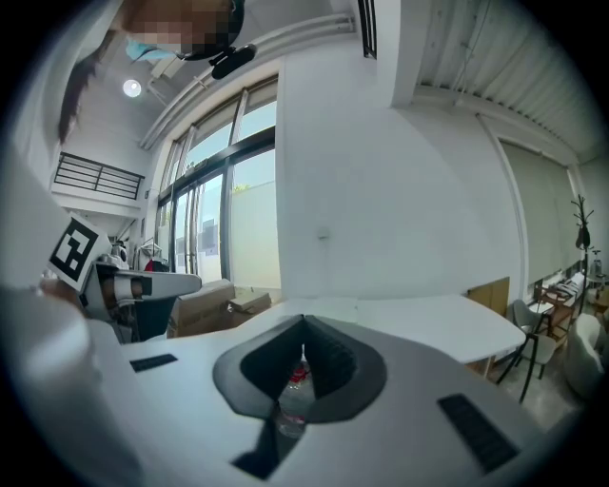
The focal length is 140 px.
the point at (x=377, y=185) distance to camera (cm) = 95.6
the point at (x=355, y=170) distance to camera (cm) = 100.9
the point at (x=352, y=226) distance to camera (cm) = 99.7
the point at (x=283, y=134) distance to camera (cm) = 122.5
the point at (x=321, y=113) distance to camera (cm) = 112.3
